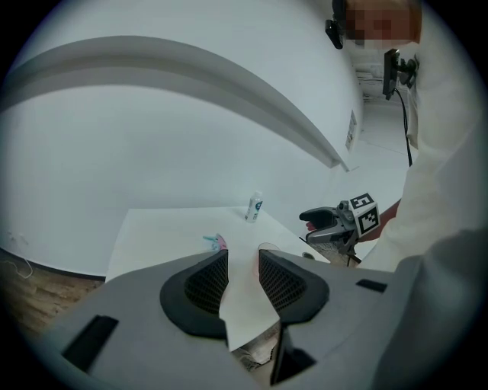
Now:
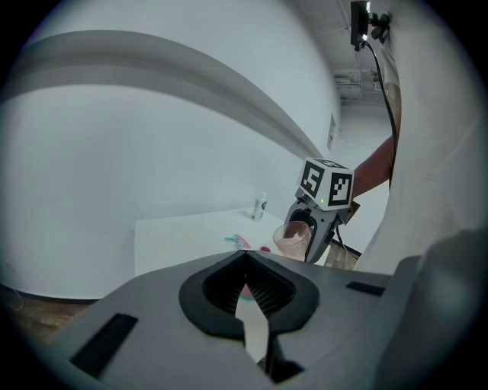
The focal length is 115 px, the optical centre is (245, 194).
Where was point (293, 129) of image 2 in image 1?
[304, 124]
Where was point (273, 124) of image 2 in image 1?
[280, 117]
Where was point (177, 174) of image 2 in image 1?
[169, 167]
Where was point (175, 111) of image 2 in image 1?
[168, 105]
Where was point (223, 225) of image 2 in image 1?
[209, 223]
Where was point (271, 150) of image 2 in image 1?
[278, 146]
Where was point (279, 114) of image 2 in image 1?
[285, 105]
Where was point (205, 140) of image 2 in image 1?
[199, 133]
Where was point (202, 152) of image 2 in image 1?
[195, 146]
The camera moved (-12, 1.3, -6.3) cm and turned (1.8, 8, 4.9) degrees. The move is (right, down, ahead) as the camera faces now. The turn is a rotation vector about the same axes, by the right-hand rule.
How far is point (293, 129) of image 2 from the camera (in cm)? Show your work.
In image 1: (304, 124)
Lens distortion: too large to triangulate
Depth: about 90.1 cm
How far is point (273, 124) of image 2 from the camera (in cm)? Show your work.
In image 1: (280, 117)
Lens distortion: too large to triangulate
Depth: about 83.4 cm
